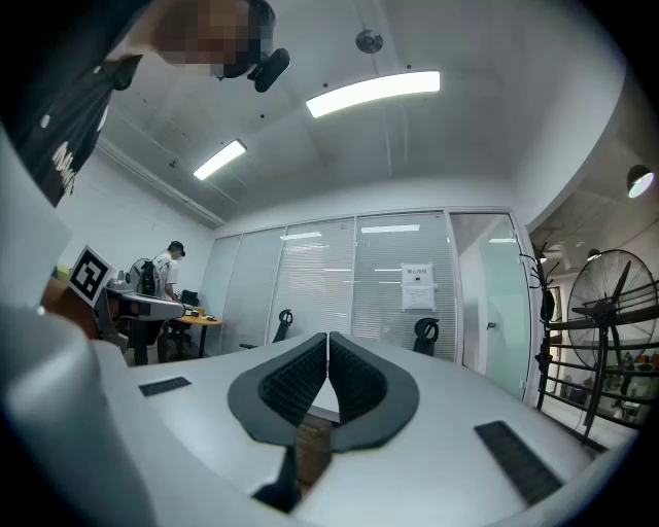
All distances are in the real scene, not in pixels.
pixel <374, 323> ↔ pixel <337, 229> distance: 4.0 feet
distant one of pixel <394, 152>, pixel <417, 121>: pixel <394, 152>
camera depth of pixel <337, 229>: 6.5 feet
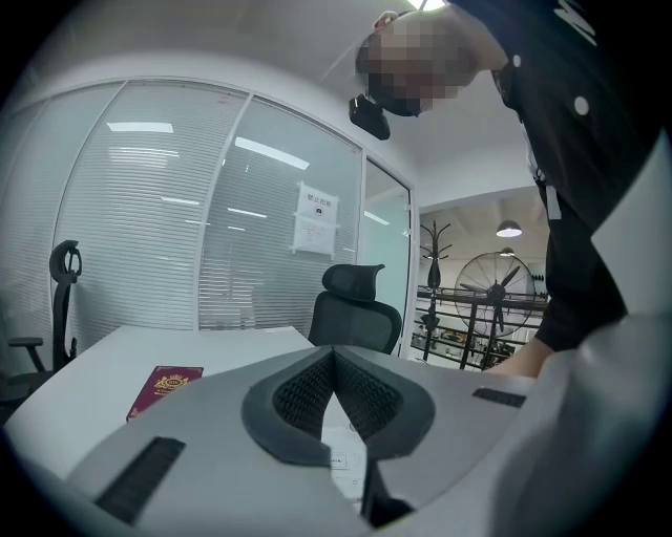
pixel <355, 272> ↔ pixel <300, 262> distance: 1.6 feet
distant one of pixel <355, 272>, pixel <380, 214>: pixel <380, 214>
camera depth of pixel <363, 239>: 4.3 feet
